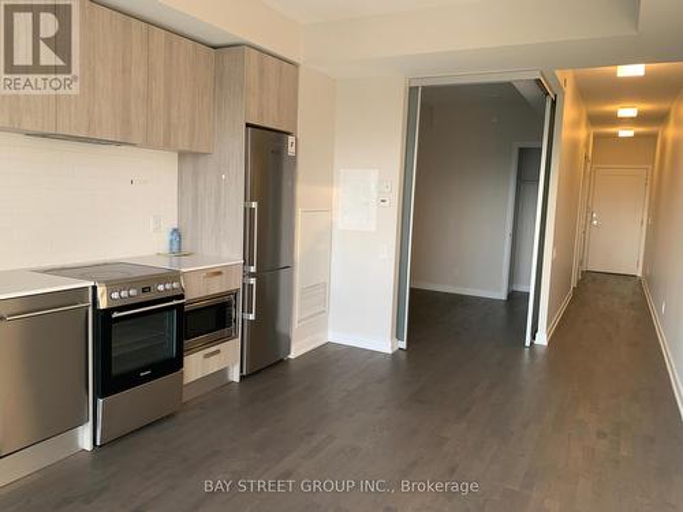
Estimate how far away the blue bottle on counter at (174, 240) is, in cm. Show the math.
Edges: (175, 227), (174, 253)
Actual span ≈ 20.4 cm
Span in the image = √((175 - 174)² + (253 - 227)²) = 26 px
Focal length ≈ 530 px
Distance from the camera = focal length × actual span / span in the image = 530 × 20.4 / 26 = 415.8 cm
